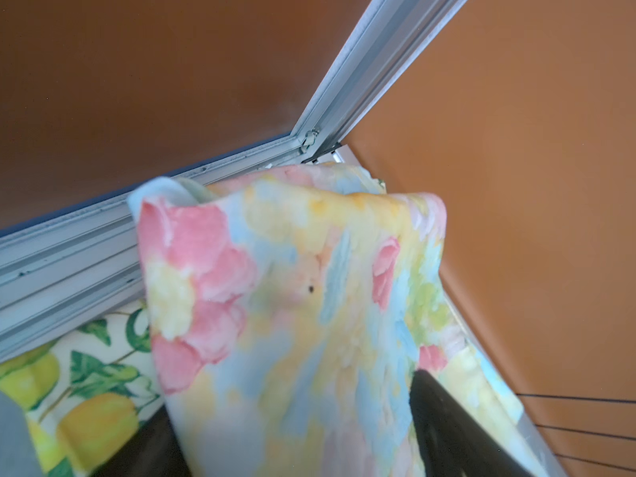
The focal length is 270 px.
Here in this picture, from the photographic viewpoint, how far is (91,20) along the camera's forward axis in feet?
0.298

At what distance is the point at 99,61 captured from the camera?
10.3cm

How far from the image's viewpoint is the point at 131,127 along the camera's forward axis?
13.8 centimetres

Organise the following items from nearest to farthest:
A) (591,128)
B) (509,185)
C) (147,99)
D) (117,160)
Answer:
(147,99), (117,160), (591,128), (509,185)

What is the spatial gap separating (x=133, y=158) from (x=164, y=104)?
0.042m

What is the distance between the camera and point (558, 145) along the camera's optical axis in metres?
0.188

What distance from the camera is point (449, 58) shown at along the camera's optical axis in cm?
20.4

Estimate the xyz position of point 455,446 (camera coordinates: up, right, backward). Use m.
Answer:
(-0.052, 0.036, -0.072)

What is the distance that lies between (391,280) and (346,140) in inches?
7.65

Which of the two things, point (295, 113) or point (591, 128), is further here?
point (295, 113)

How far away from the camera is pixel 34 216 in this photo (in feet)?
0.475

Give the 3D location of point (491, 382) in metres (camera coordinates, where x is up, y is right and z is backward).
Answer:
(-0.088, 0.113, -0.178)

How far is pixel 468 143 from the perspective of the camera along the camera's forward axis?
8.74 inches

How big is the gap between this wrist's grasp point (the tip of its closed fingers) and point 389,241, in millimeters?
72

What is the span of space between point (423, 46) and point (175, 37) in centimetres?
18.3

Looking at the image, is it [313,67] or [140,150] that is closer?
[140,150]

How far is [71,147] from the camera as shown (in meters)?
0.126

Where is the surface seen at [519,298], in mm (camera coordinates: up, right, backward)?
(-52, 186, -252)

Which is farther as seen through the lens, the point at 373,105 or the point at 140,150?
the point at 373,105

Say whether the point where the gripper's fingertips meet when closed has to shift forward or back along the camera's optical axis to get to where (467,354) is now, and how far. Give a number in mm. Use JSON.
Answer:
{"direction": "forward", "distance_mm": 82}

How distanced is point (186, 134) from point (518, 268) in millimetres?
286

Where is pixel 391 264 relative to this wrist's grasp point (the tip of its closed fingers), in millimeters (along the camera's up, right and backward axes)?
(37, 39, -40)

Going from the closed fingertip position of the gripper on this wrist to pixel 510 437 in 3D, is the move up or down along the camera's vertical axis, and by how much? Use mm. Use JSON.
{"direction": "down", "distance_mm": 63}

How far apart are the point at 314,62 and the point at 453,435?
0.708 feet

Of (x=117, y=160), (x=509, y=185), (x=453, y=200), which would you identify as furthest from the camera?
(x=453, y=200)

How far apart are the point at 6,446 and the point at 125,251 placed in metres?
0.098

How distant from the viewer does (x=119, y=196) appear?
17.9 centimetres
